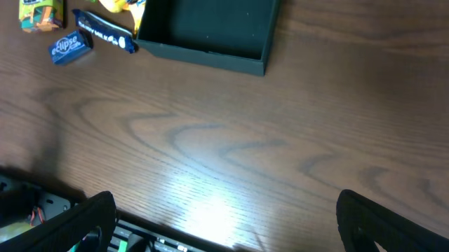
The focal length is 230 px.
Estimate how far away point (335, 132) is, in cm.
36.3
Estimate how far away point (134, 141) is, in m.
0.426
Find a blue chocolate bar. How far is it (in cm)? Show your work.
Position in the image: (72, 45)
Endpoints: (51, 58), (88, 37)
Apparent span = sqrt((88 - 51)^2 + (58 - 37)^2) = 43 px
Actual span: about 8.2 cm
Depth = focal length * actual span / apparent span = 230 * 8.2 / 43 = 43.9 cm
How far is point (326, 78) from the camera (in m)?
0.369
